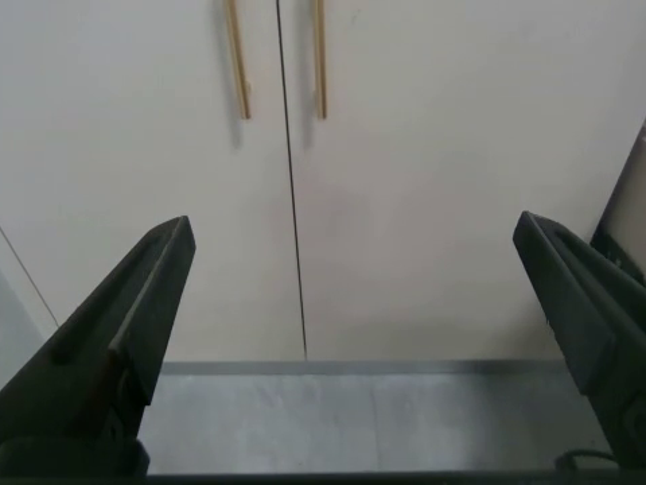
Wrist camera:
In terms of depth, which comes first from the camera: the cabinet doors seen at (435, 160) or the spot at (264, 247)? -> cabinet doors seen at (435, 160)
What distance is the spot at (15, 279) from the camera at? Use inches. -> 24.4
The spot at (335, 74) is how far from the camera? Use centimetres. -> 44.9
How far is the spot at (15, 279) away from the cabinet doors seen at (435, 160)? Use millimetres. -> 598
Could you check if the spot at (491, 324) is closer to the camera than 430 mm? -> nope
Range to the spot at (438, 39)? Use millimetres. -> 429
